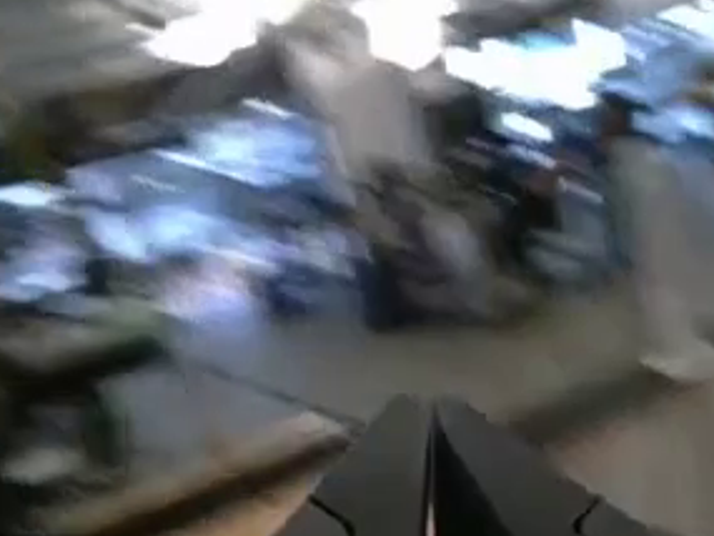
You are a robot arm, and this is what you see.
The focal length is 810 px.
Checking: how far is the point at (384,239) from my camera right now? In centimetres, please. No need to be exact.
421 centimetres
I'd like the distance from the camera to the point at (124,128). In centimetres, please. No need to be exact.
403 centimetres
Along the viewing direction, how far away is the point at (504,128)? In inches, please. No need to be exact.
160 inches
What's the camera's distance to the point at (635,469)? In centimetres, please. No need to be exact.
248 centimetres
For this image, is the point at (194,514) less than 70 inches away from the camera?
Yes
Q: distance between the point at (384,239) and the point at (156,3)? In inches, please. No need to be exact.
63 inches
